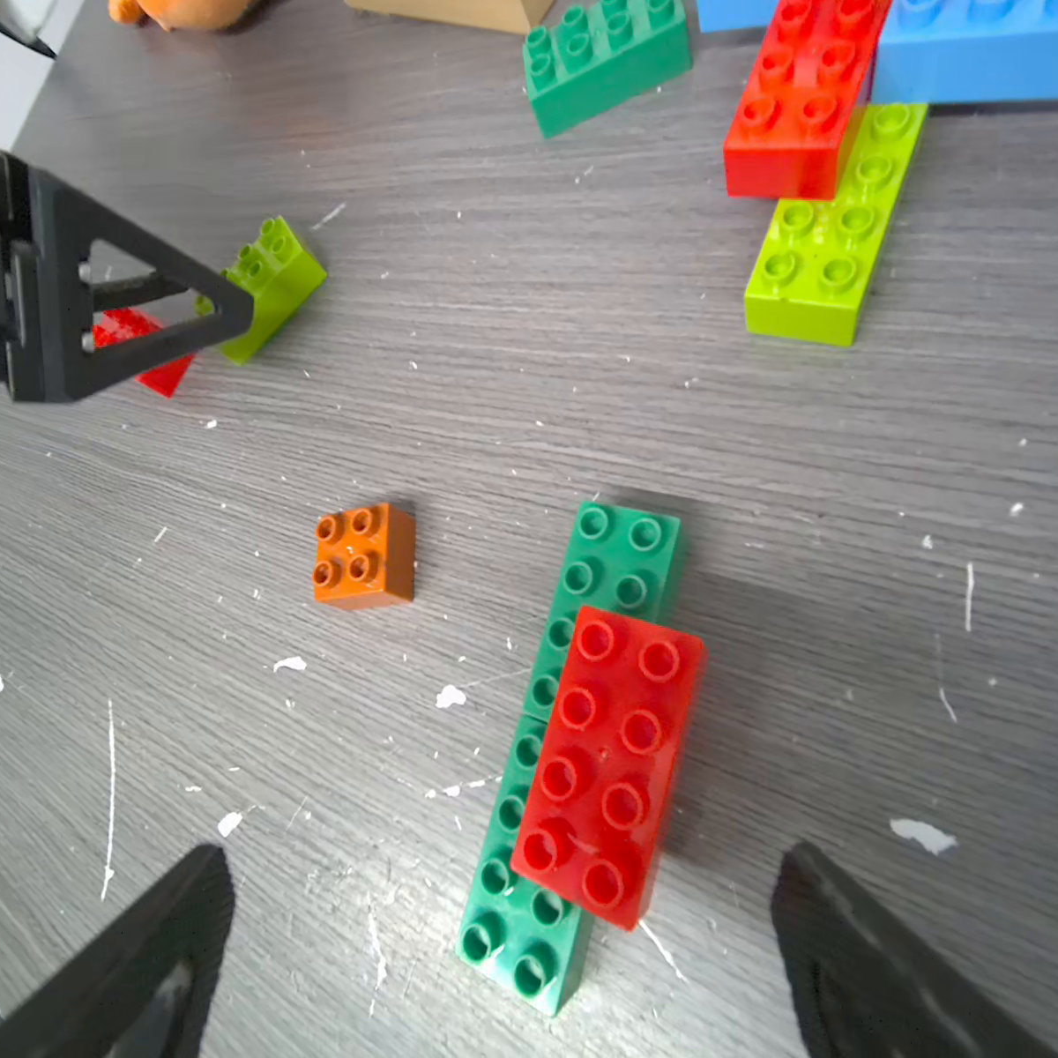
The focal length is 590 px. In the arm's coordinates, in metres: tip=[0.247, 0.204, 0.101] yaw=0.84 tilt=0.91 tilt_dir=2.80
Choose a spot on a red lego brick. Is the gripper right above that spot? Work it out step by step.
Red lego brick: at (593, 824)
Spot straight below the gripper: (614, 841)
Error right in the image ≈ -0.005 m
Error up in the image ≈ 0.002 m
Image right, in the arm's axes = (cos(yaw), sin(yaw)) = (cos(0.84), sin(0.84)) = (0.667, 0.745)
Image up, in the arm's axes = (-sin(yaw), cos(yaw)) = (-0.745, 0.667)
Move = error right · image right + error up · image up = -0.005 · (0.667, 0.745) + 0.002 · (-0.745, 0.667) = (-0.005, -0.002) m
New position = tip + move = (0.247, 0.204) + (-0.005, -0.002) = (0.242, 0.202) m
Length of the move = √((-0.005)² + (-0.002)²) = 0.005 m
Lined up (within 0.02 m)? 0.005 < 0.02, so yes
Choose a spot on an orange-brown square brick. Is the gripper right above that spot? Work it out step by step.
Orange-brown square brick: at (364, 541)
Spot straight below the gripper: (614, 841)
Error right in the image ≈ -0.093 m
Error up in the image ≈ 0.087 m
Image right, in the arm's axes = (cos(yaw), sin(yaw)) = (cos(0.84), sin(0.84)) = (0.667, 0.745)
Image up, in the arm's axes = (-sin(yaw), cos(yaw)) = (-0.745, 0.667)
Move = error right · image right + error up · image up = -0.093 · (0.667, 0.745) + 0.087 · (-0.745, 0.667) = (-0.127, -0.011) m
New position = tip + move = (0.247, 0.204) + (-0.127, -0.011) = (0.120, 0.193) m
Length of the move = √((-0.127)² + (-0.011)²) = 0.127 m
Lined up (within 0.02 m)? 0.127 ≥ 0.02, so no
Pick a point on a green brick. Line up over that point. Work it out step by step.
Green brick: at (817, 262)
Spot straight below the gripper: (614, 841)
Error right in the image ≈ 0.066 m
Error up in the image ≈ 0.144 m
Image right, in the arm's axes = (cos(yaw), sin(yaw)) = (cos(0.84), sin(0.84)) = (0.667, 0.745)
Image up, in the arm's axes = (-sin(yaw), cos(yaw)) = (-0.745, 0.667)
Move = error right · image right + error up · image up = 0.066 · (0.667, 0.745) + 0.144 · (-0.745, 0.667) = (-0.063, 0.145) m
New position = tip + move = (0.247, 0.204) + (-0.063, 0.145) = (0.184, 0.349) m
Length of the move = √((-0.063)² + 0.145²) = 0.158 m
Lined up before moving (within 0.02 m)? 0.158 ≥ 0.02, so no
